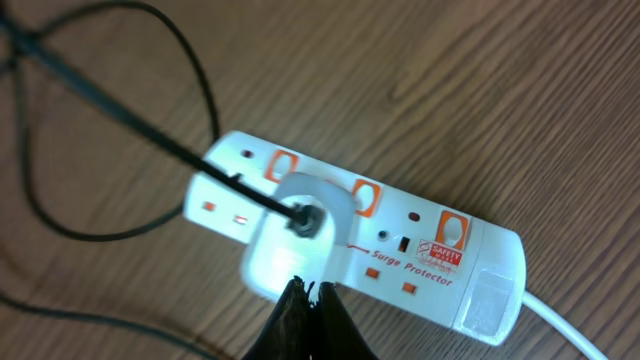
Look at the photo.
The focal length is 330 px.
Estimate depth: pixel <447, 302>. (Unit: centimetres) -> ~18.2 cm.
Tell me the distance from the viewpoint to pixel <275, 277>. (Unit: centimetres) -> ~16.6 cm.
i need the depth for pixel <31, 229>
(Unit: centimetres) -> ~24.7 cm.
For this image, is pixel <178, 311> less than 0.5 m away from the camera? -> Yes.
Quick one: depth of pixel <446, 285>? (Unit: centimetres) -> ~18.3 cm.
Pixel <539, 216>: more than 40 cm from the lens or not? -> No.
